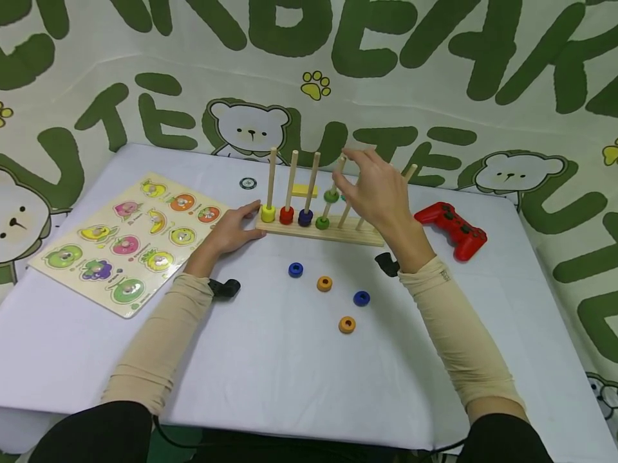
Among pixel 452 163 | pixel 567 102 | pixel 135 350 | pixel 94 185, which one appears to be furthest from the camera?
pixel 452 163

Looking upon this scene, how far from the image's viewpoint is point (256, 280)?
1.805 feet

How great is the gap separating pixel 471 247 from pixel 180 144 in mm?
714

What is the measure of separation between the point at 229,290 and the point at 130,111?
0.50 meters

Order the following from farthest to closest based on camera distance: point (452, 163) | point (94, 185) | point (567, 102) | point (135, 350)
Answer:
point (452, 163)
point (94, 185)
point (567, 102)
point (135, 350)

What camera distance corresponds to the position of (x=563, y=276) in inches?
25.15

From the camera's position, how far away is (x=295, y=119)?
2.098 ft

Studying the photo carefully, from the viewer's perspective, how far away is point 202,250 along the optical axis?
1.617 ft

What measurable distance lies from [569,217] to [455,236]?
245 mm

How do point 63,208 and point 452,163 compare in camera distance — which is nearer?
point 63,208

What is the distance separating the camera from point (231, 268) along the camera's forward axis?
0.56 meters

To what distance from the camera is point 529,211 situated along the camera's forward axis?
0.74 m

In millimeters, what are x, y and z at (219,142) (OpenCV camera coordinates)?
(-214, -236, 708)

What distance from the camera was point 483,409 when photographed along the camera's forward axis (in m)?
0.32

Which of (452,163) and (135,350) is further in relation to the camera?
(452,163)

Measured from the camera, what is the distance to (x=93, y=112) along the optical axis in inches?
22.09

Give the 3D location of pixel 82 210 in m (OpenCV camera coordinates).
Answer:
(-0.452, -0.047, 0.591)

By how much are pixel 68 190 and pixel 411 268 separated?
2.193 ft

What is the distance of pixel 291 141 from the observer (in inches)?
27.23

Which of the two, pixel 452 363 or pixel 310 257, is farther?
pixel 310 257

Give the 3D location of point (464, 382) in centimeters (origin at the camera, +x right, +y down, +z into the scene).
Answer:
(18.8, 20.3, 36.3)

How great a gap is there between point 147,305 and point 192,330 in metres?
0.12

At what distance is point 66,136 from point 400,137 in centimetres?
65.9
